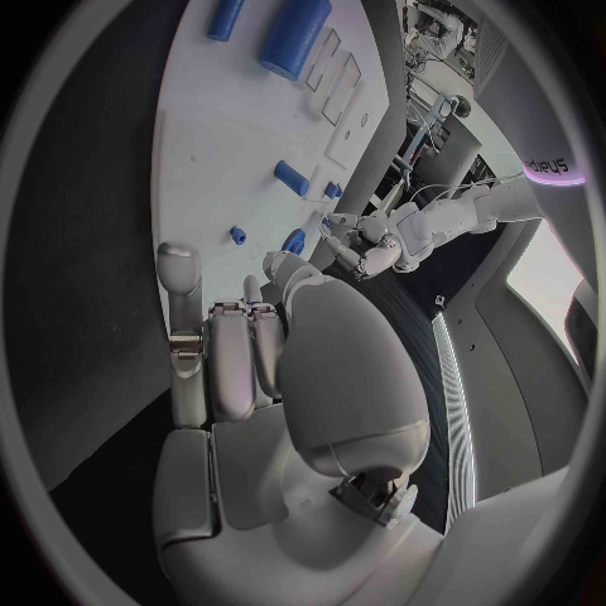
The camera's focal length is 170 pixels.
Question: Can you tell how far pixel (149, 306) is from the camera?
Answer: ~0.141 m

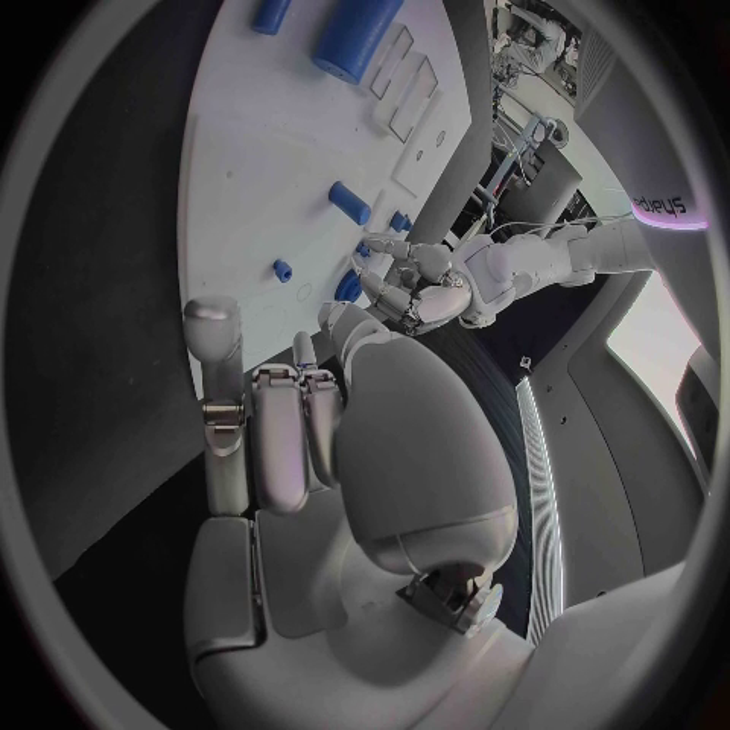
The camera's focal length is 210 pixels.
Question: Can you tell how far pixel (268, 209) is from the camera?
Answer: ~0.117 m

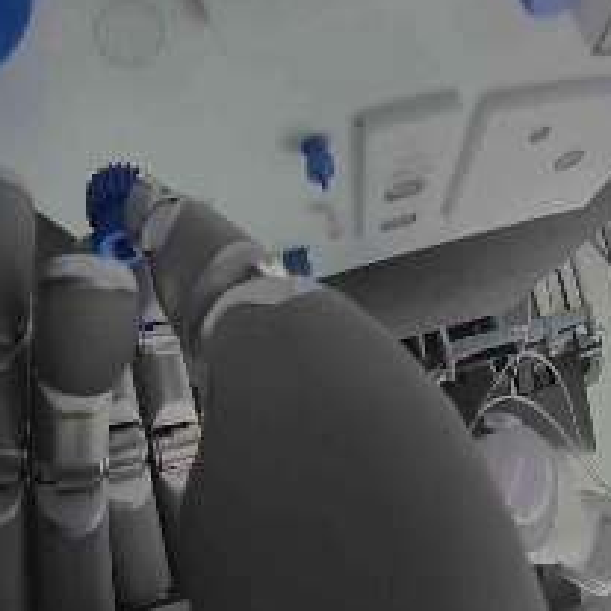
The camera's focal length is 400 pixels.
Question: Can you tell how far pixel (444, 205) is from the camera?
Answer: ~0.277 m

